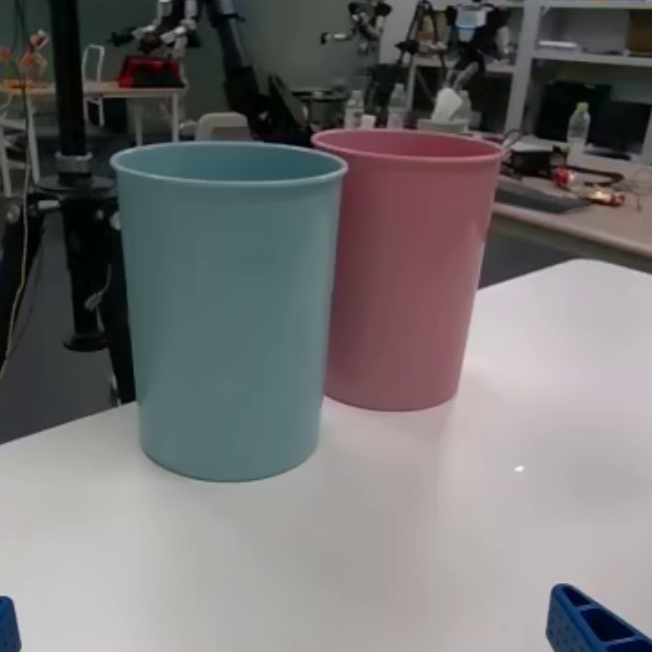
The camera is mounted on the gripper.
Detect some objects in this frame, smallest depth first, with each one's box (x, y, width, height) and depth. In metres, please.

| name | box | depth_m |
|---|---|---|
| teal plastic bin | [112, 143, 235, 337] | 0.445 |
| pink plastic bin | [314, 130, 186, 280] | 0.550 |
| clear plastic bottle | [567, 101, 24, 54] | 2.399 |
| clear plastic bottle | [343, 88, 22, 42] | 2.549 |

